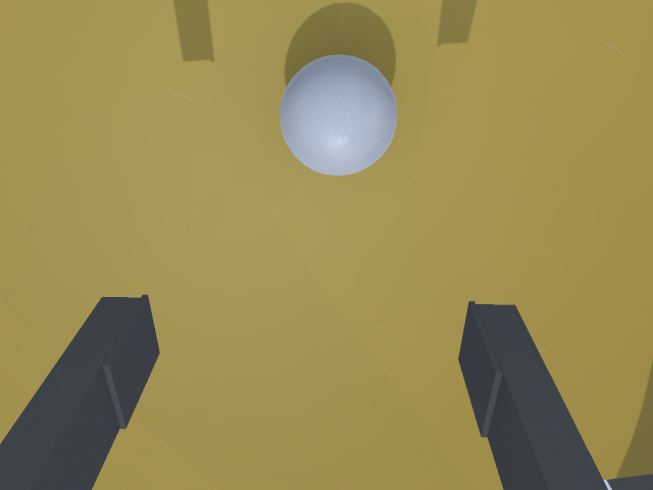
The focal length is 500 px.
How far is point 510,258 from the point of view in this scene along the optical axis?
239 mm

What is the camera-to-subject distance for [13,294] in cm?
22.7

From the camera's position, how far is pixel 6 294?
0.226 m

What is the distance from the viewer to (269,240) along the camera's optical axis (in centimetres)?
22.2

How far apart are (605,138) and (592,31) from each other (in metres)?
0.046

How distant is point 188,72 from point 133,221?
68mm

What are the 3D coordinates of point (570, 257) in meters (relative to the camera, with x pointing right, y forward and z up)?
(0.117, 0.241, -0.006)

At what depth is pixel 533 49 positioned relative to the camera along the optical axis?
184 millimetres

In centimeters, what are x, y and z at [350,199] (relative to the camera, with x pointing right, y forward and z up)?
(1.0, 21.3, 1.9)

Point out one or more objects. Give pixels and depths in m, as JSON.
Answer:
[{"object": "ball", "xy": [338, 114], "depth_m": 0.152}]

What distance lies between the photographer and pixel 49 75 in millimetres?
176

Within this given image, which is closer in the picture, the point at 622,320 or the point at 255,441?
the point at 622,320

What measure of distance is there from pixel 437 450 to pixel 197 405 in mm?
155

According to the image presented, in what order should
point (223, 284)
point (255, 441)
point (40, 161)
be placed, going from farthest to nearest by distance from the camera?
point (255, 441) → point (223, 284) → point (40, 161)

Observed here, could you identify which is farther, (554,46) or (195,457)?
(195,457)

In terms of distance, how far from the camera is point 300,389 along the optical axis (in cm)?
27.8

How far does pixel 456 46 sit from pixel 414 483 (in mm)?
283

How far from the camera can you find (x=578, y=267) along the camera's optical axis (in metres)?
0.245
